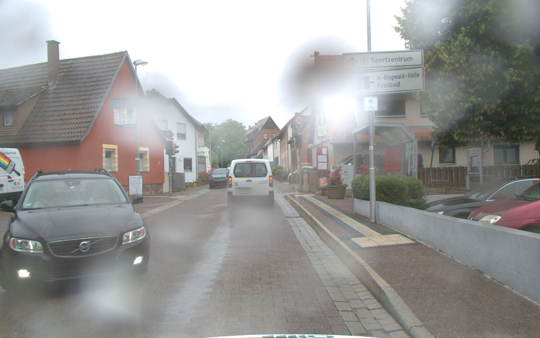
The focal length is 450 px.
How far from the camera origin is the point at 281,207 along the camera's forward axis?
16927mm

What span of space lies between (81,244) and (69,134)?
1936 centimetres

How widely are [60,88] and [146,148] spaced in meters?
5.76

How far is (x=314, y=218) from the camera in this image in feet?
39.1

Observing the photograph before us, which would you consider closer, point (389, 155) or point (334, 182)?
point (389, 155)

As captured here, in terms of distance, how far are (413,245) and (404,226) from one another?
124 centimetres

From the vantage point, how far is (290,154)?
6193 cm

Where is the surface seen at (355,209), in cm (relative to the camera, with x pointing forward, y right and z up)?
(1298, 231, -118)

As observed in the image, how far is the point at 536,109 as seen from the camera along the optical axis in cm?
1288

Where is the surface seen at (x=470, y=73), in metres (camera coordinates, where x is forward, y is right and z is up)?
(13.26, 5.73, 2.58)

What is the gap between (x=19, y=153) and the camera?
65.3ft

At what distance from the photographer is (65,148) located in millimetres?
23031

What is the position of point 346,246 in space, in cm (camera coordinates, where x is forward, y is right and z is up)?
(763, 121, -129)

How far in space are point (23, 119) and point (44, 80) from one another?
342 centimetres

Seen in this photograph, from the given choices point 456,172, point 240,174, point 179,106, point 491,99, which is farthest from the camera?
point 179,106

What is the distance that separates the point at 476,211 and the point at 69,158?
20206 mm

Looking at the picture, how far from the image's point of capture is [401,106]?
25913 millimetres

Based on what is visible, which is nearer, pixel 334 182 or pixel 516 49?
pixel 516 49

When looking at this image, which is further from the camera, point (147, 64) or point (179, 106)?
point (179, 106)

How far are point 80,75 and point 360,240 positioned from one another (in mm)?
23196

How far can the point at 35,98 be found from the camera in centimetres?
2565

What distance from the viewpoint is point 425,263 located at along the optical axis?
19.9ft

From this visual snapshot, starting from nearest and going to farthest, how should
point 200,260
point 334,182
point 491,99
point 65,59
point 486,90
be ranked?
point 200,260
point 491,99
point 486,90
point 334,182
point 65,59
